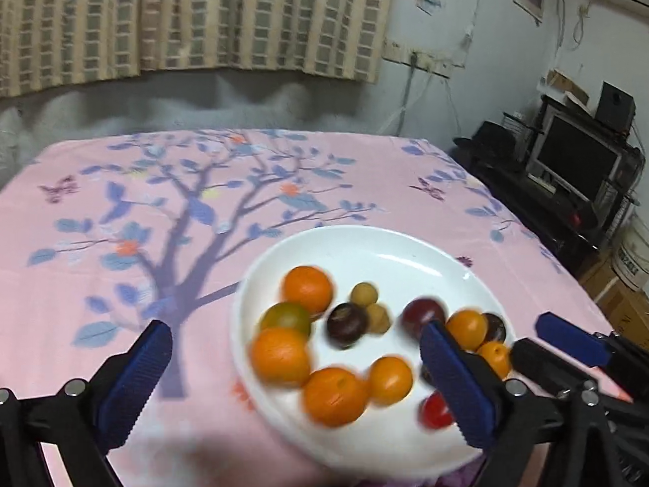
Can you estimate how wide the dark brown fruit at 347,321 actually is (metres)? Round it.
Approximately 0.03 metres.
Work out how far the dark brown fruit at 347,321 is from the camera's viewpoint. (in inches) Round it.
Around 9 inches.
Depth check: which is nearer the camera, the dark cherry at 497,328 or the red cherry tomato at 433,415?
That's the red cherry tomato.
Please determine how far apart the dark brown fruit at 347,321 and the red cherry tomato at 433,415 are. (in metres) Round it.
Estimated: 0.10 metres.
